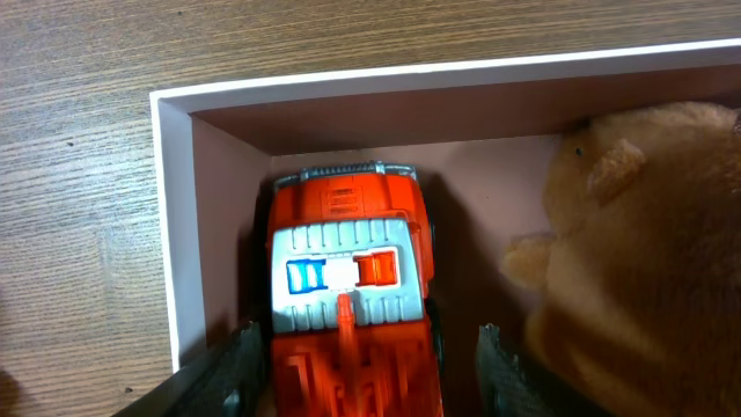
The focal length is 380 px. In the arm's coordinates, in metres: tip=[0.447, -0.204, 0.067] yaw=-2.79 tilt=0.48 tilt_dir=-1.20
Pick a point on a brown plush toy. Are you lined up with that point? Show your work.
Brown plush toy: at (633, 268)
Going straight down, the gripper lands at: (368, 342)
Error right in the picture ≈ 0.076 m
Error up in the picture ≈ 0.018 m
Picture right, in the arm's axes = (cos(yaw), sin(yaw)) = (cos(-2.79), sin(-2.79)) = (-0.939, -0.344)
Picture up, in the arm's axes = (-sin(yaw), cos(yaw)) = (0.344, -0.939)
Move = error right · picture right + error up · picture up = 0.076 · (-0.939, -0.344) + 0.018 · (0.344, -0.939) = (-0.065, -0.043) m
Target = tip + move = (0.447, -0.204) + (-0.065, -0.043) = (0.382, -0.247) m
Distance to move = √((-0.065)² + (-0.043)²) = 0.078 m
Lined up (within 0.02 m)? 0.078 ≥ 0.02, so no
